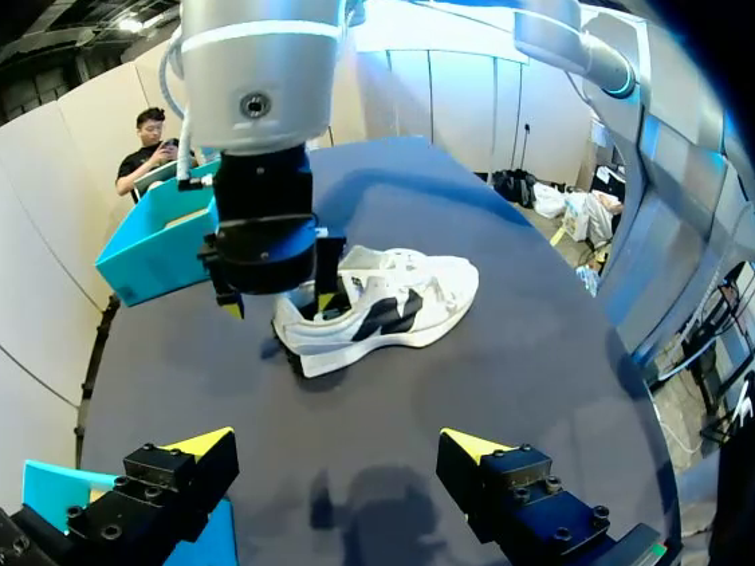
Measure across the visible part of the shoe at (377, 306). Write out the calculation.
True size: about 12.8 cm
Endpoints: (360, 246), (388, 345)
Size in pixels = sqrt((388 - 360)^2 + (345 - 246)^2) = 103 px
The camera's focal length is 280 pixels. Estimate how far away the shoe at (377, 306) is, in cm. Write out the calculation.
Distance from the camera = focal length * true size / size in pixels = 280 * 12.8 / 103 = 34.8 cm
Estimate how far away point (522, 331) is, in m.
0.354
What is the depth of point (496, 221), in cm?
51.8
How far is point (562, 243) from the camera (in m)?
1.567
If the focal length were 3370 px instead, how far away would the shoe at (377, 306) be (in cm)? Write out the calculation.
Distance from the camera = focal length * true size / size in pixels = 3370 * 12.8 / 103 = 418.8 cm
